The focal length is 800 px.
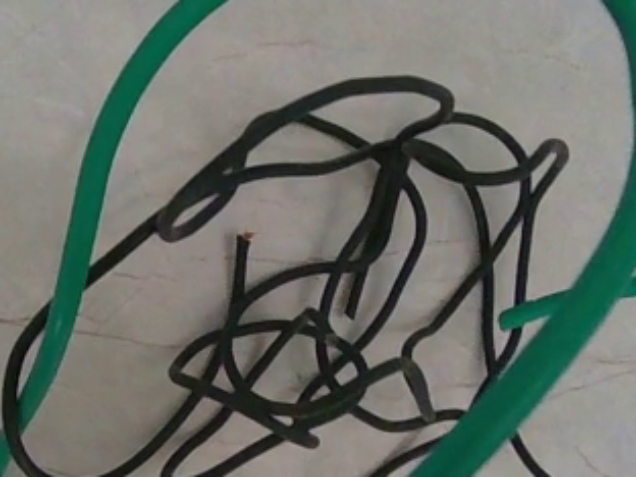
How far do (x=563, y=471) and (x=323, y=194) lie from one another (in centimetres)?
7.1

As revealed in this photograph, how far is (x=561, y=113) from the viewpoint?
15.0 centimetres

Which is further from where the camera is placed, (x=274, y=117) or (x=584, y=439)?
(x=584, y=439)

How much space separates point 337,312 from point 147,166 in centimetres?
3.9

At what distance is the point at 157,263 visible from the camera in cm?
12.2

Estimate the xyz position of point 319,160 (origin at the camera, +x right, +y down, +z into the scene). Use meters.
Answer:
(0.000, -0.012, 0.132)

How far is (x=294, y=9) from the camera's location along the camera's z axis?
0.429 ft

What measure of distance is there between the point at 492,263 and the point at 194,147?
0.056 meters

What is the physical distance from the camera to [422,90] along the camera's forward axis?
138mm

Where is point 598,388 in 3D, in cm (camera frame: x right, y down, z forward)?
(5.3, 2.9, 15.5)

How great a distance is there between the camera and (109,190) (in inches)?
4.70

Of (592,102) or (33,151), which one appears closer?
(33,151)

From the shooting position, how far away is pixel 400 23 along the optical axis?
138 mm

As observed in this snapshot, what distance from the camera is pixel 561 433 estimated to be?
0.498 feet

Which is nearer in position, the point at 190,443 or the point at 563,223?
the point at 190,443

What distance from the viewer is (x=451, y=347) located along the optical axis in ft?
0.467

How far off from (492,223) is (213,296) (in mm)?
52

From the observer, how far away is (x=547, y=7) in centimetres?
14.9

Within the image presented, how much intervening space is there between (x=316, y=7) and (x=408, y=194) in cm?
3.3

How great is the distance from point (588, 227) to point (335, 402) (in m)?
0.060

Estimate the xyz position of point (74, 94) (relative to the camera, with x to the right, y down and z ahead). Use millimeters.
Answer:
(-36, -21, 118)
